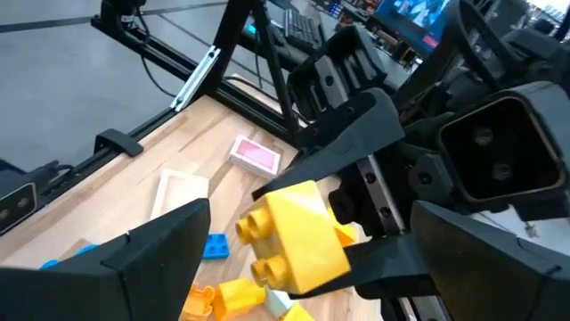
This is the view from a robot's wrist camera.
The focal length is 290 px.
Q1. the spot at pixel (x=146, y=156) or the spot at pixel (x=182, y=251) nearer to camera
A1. the spot at pixel (x=182, y=251)

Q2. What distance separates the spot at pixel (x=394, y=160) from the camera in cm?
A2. 15.7cm

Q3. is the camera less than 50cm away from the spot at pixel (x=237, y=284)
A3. yep

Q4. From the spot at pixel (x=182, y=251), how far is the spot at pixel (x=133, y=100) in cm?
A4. 206.8cm

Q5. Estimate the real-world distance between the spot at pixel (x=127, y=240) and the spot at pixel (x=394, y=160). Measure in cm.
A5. 13.2cm

